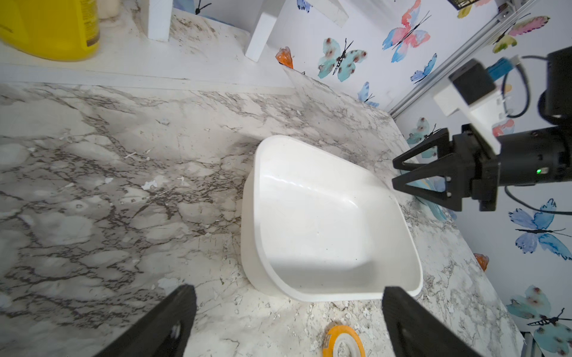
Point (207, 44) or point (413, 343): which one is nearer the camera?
Point (413, 343), I think.
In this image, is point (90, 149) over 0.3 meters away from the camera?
no
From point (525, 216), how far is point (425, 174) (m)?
Around 0.566 meters.
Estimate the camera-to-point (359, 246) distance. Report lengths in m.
The depth is 0.307 meters.
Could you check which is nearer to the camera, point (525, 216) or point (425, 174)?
I'd say point (425, 174).
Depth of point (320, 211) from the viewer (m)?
Its depth is about 0.294 meters.
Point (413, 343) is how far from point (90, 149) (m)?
Roughly 0.258 meters in a straight line.
